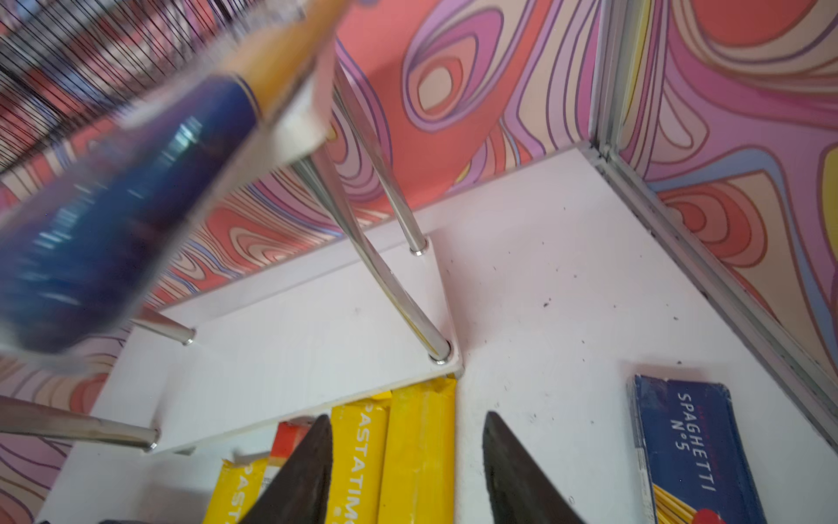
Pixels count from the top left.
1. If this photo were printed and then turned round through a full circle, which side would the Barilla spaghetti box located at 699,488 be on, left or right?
Right
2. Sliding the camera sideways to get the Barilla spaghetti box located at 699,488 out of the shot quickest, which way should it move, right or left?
Left
